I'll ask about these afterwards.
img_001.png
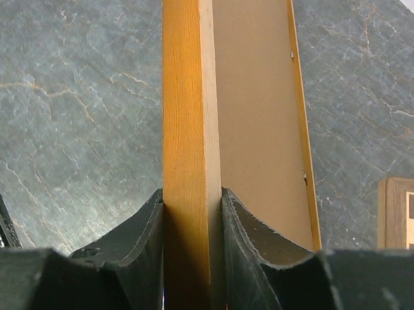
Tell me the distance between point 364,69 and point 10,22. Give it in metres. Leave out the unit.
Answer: 0.620
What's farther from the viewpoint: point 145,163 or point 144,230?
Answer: point 145,163
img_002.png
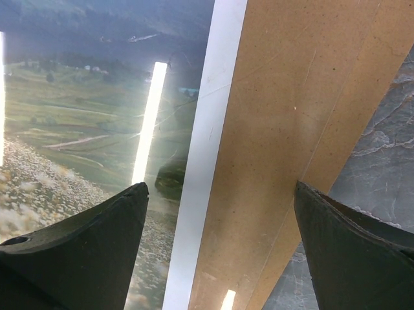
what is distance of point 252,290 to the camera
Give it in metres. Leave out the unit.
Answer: 0.177
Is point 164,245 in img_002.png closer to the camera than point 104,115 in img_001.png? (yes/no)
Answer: Yes.
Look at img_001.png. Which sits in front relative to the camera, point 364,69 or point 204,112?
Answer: point 204,112
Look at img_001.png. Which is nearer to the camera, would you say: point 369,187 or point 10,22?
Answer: point 369,187
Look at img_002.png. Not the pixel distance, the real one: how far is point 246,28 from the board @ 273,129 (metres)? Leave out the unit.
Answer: 0.053
